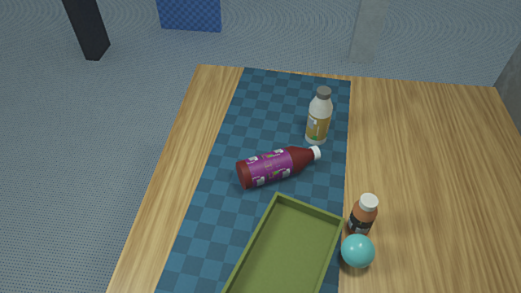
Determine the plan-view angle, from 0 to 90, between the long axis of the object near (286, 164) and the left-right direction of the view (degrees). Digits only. 22
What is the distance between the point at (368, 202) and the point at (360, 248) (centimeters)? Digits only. 8
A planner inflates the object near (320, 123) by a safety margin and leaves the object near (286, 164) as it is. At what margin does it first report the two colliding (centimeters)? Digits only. 3
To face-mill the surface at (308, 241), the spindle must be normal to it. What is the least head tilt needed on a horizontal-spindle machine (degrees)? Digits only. 90
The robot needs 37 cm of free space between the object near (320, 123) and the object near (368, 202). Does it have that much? no
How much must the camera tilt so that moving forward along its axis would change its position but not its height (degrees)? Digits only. 48
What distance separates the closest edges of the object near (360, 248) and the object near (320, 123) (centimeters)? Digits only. 24
